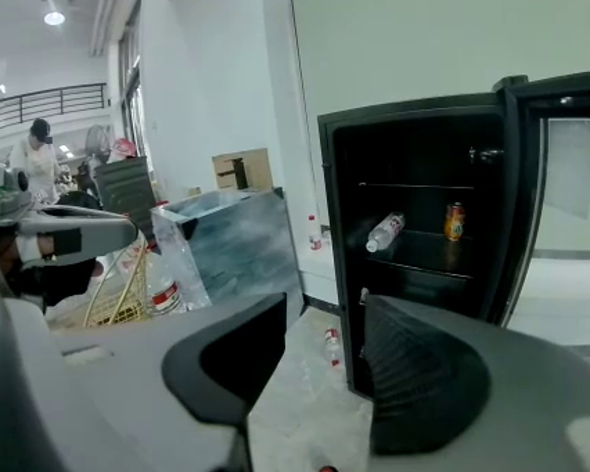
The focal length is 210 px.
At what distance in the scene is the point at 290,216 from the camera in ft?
3.652

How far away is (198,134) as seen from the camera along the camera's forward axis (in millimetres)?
1452

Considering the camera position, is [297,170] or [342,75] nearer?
[342,75]

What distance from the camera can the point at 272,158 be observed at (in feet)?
3.414

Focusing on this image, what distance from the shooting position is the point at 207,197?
1.221m

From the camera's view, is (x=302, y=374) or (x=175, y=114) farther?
(x=175, y=114)

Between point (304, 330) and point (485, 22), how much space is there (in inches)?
67.05

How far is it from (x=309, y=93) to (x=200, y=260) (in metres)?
0.972

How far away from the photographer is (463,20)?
1.185ft

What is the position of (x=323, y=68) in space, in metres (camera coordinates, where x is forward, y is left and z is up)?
(0.839, -0.121, 0.837)

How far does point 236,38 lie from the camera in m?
0.853

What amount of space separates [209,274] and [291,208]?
522 millimetres

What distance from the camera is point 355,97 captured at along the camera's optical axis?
811 millimetres

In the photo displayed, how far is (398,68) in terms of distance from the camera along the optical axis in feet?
2.052

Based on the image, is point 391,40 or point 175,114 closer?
point 391,40

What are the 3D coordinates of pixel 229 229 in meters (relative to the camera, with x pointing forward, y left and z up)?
(0.859, 0.268, 0.024)

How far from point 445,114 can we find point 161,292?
149.6 centimetres
